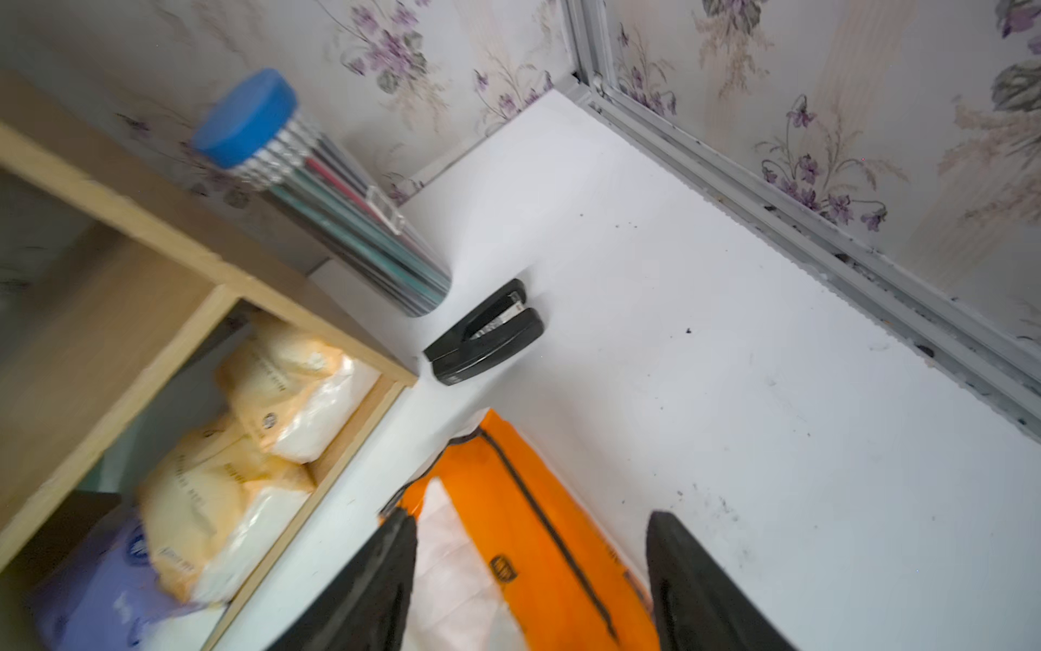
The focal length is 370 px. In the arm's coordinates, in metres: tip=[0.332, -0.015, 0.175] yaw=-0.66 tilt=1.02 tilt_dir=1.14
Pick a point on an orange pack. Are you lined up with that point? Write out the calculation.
Orange pack: at (540, 535)
Where the gripper would land, going straight down: (597, 540)
Offset right in the picture ≈ -0.026 m
Offset up in the picture ≈ 0.001 m
Picture right, in the arm's axes = (cos(yaw), sin(yaw)) = (cos(-0.66), sin(-0.66)) = (0.790, -0.613)
Picture up, in the arm's axes = (-sin(yaw), cos(yaw)) = (0.613, 0.790)
Move = offset right × picture right + offset up × picture up = -0.026 × (0.790, -0.613) + 0.001 × (0.613, 0.790) = (-0.020, 0.017) m
New position = tip + move = (0.332, -0.015) + (-0.020, 0.017) = (0.312, 0.002) m
Distance to move = √((-0.020)² + 0.017²) = 0.026 m
Lined up (within 0.02 m)? 0.026 ≥ 0.02, so no
